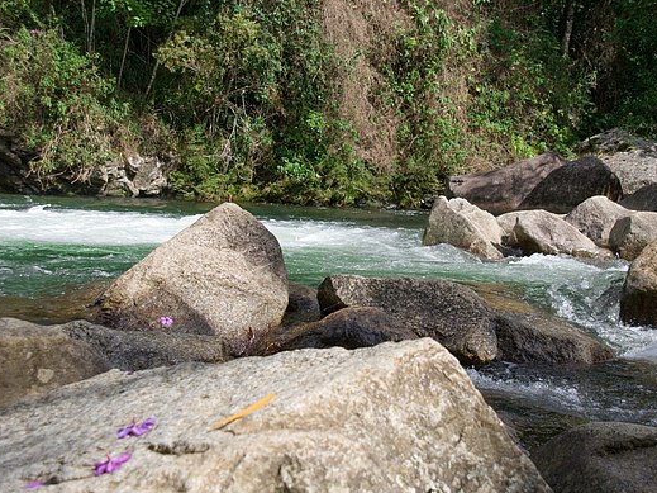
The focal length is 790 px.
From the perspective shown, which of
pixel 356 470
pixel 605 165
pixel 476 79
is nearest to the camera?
pixel 356 470

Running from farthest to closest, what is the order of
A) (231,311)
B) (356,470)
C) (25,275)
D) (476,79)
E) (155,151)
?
1. (476,79)
2. (155,151)
3. (25,275)
4. (231,311)
5. (356,470)

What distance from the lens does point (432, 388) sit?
5.88 feet

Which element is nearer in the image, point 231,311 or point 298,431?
point 298,431

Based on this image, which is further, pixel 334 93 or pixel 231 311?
pixel 334 93

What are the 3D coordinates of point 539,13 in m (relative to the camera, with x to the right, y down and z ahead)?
(5.35, -5.90, 19.70)

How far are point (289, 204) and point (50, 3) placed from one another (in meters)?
6.36

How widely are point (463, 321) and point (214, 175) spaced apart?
1074 centimetres

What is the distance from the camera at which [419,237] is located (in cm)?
1031

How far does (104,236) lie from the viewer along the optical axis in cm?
915

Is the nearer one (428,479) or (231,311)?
(428,479)

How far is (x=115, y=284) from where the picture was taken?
5.10 m

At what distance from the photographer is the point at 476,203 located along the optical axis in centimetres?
1350

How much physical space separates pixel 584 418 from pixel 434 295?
1645 millimetres

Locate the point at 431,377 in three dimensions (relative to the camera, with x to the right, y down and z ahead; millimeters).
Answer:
(237, 300, 1812)

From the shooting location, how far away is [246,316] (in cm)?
509

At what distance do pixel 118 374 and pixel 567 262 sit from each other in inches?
266

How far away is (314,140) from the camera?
51.5 feet

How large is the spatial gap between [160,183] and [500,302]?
10.1m

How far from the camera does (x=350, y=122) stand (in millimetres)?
15998

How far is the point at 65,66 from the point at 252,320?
11.4 meters

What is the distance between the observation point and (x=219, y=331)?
4899 mm

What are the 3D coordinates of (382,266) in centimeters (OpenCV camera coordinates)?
(55, 20, 788)
